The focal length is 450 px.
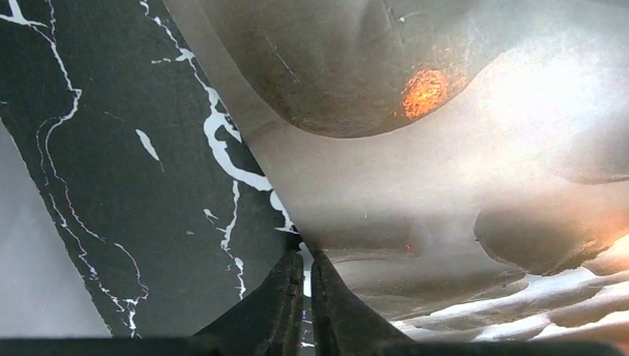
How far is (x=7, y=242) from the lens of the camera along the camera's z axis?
0.431ft

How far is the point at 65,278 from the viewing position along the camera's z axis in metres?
0.148

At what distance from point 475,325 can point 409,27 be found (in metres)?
0.115

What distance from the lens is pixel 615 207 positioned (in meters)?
0.128

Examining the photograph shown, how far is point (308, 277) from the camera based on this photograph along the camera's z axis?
148 millimetres

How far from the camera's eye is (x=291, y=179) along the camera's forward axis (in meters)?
0.126

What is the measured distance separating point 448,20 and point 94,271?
5.21 inches

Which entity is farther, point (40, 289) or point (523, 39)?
point (40, 289)

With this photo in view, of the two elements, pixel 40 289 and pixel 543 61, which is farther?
pixel 40 289

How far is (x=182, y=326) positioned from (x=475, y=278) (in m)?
0.109

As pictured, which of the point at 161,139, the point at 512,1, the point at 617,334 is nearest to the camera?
the point at 512,1

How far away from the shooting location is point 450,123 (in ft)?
0.372

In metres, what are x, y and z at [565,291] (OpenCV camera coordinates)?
(0.086, 0.039, 0.150)

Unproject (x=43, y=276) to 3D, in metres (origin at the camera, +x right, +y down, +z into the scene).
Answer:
(-0.089, 0.033, 0.144)

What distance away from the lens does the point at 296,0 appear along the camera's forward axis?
0.097m

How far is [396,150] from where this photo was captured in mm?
118

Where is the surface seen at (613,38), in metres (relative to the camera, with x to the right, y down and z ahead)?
(0.067, -0.031, 0.100)

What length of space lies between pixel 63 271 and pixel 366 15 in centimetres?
12.6

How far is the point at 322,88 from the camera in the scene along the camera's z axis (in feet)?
0.357

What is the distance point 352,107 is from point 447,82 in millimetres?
23

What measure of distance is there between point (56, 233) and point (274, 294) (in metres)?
0.082

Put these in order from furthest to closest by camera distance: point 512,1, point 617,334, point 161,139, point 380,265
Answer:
point 617,334 → point 380,265 → point 161,139 → point 512,1
